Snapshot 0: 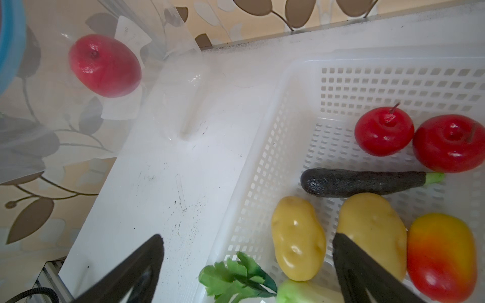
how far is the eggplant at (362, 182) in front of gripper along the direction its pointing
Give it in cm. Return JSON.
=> {"value_cm": 11.2}
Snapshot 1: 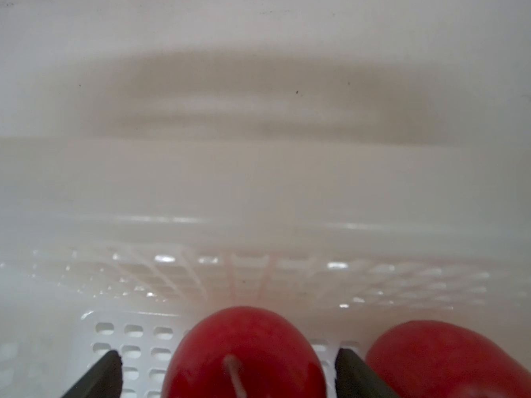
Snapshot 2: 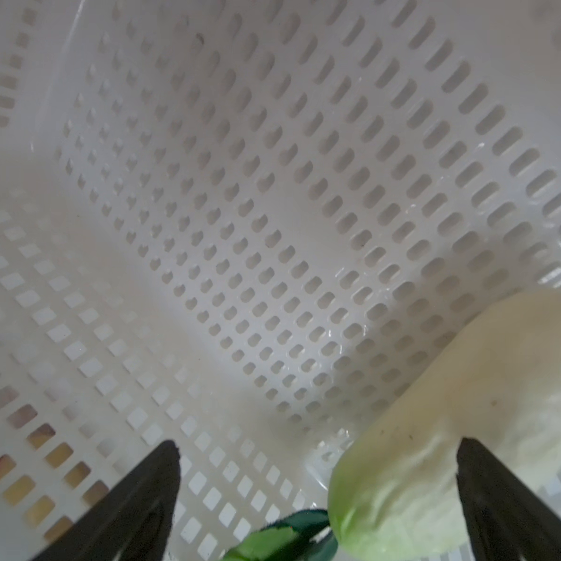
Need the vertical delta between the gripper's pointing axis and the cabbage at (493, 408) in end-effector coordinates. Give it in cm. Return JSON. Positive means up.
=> {"up_cm": 0.3}
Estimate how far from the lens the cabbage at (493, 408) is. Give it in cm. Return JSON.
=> {"value_cm": 10.6}
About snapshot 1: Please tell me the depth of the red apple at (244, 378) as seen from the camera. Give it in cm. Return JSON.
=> {"value_cm": 7.6}
